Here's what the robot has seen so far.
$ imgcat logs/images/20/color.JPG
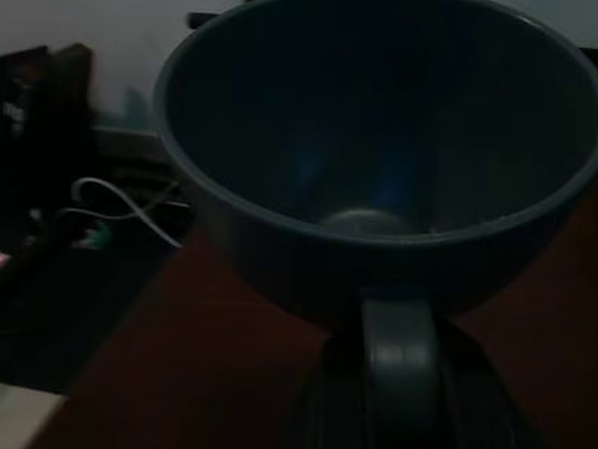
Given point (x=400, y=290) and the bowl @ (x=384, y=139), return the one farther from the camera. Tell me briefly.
That would be the bowl @ (x=384, y=139).

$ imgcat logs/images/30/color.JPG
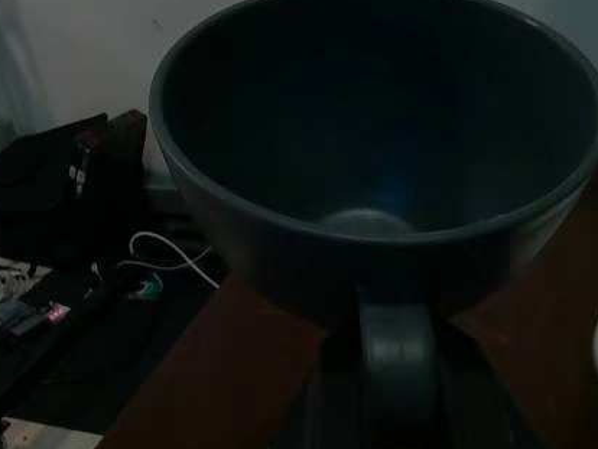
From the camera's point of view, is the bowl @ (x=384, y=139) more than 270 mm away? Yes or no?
No

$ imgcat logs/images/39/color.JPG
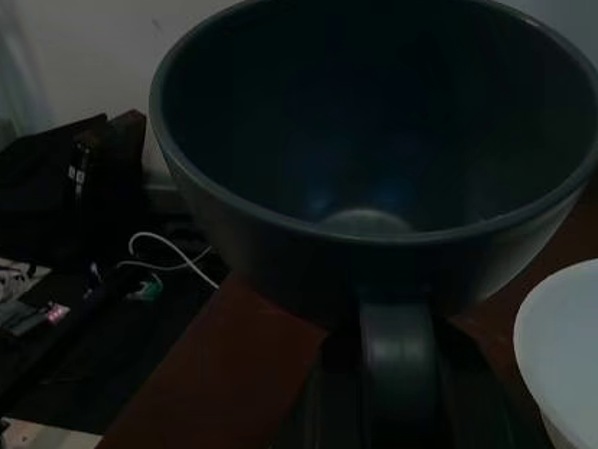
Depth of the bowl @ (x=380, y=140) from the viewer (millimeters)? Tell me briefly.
Maybe 169 mm.

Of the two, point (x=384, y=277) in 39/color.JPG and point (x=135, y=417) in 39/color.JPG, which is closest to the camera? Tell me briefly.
It looks like point (x=384, y=277) in 39/color.JPG is nearer.

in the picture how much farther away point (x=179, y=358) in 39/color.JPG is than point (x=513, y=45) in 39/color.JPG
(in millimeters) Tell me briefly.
My estimate is 151 mm.

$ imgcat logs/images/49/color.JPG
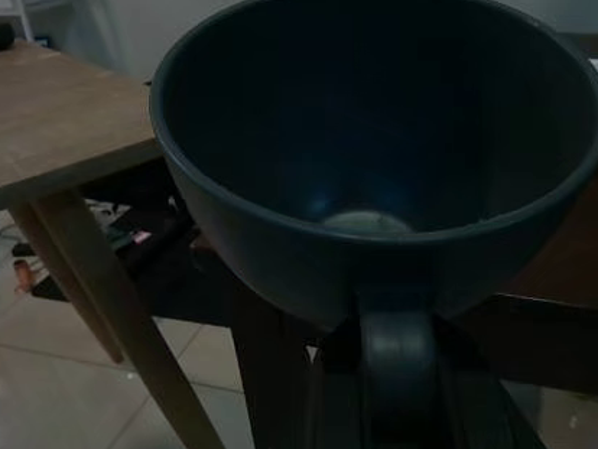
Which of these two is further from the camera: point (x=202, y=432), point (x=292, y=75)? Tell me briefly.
Point (x=202, y=432) is further away.

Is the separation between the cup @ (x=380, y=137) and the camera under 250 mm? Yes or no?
Yes

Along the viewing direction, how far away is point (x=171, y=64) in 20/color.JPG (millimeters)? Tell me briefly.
It's 125 mm away.

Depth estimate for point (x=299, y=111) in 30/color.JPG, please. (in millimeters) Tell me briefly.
Depth: 162 mm.

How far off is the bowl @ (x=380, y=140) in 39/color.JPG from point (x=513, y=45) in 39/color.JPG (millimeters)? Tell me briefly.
The distance is about 45 mm.

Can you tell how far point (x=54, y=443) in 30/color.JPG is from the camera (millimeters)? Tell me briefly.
1104 mm or so.

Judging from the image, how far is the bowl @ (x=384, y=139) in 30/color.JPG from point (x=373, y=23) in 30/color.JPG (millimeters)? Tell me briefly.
31 mm

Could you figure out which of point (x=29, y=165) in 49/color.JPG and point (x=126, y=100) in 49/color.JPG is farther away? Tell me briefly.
Point (x=126, y=100) in 49/color.JPG is deeper.

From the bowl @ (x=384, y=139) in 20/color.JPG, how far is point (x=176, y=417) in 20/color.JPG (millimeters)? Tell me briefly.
Somewhere around 140 mm.

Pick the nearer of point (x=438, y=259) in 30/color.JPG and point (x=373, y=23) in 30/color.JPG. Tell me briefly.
That's point (x=438, y=259) in 30/color.JPG.

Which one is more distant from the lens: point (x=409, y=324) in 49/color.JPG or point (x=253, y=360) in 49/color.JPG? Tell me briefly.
Point (x=253, y=360) in 49/color.JPG, by depth.

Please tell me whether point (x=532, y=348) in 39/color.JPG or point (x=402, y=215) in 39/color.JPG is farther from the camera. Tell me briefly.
Point (x=532, y=348) in 39/color.JPG is further away.

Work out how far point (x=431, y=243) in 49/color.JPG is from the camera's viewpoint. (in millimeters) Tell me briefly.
Point (x=431, y=243) in 49/color.JPG sits about 86 mm away.

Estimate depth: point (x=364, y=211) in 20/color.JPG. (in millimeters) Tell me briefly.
Approximately 178 mm.

